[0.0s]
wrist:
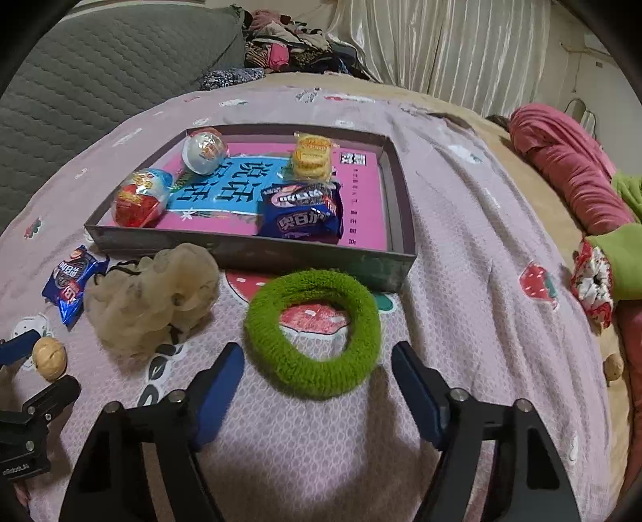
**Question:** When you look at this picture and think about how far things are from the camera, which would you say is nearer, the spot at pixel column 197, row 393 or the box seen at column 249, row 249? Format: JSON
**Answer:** {"value": "spot at pixel column 197, row 393"}

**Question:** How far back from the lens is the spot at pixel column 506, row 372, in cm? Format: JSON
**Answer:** {"value_cm": 12.4}

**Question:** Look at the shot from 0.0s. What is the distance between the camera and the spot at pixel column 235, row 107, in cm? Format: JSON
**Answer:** {"value_cm": 41.8}

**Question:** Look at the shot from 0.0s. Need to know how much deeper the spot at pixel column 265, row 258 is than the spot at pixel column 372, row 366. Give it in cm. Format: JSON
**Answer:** {"value_cm": 4.4}

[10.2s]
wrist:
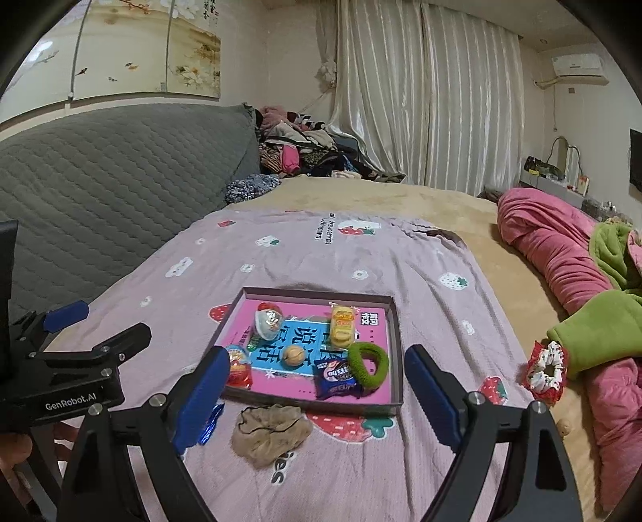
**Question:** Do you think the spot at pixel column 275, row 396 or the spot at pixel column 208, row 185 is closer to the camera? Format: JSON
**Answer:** {"value": "spot at pixel column 275, row 396"}

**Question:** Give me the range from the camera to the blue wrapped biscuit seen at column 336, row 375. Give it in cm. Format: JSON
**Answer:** {"value_cm": 32.6}

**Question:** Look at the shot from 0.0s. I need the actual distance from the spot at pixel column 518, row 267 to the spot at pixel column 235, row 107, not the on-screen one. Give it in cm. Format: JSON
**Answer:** {"value_cm": 57.6}

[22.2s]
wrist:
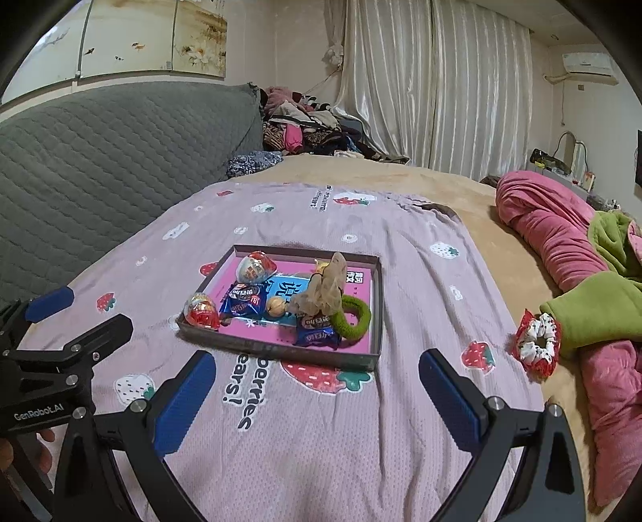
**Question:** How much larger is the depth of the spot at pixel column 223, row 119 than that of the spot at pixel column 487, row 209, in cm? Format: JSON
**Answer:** {"value_cm": 26.1}

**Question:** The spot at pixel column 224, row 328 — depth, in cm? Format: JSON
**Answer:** {"value_cm": 36.2}

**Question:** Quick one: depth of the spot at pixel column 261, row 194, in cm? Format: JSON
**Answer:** {"value_cm": 80.9}

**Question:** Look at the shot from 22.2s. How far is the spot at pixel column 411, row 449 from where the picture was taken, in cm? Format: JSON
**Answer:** {"value_cm": 20.9}

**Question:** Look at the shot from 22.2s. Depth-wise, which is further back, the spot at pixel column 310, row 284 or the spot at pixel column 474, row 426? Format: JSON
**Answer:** {"value": "spot at pixel column 310, row 284"}

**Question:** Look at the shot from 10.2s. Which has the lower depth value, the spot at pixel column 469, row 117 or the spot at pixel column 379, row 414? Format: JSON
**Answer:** {"value": "spot at pixel column 379, row 414"}

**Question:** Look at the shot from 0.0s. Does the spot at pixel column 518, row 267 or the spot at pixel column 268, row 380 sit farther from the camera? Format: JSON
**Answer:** {"value": "spot at pixel column 518, row 267"}

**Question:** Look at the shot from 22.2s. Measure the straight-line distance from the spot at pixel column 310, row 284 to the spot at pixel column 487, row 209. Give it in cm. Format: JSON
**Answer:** {"value_cm": 92.7}

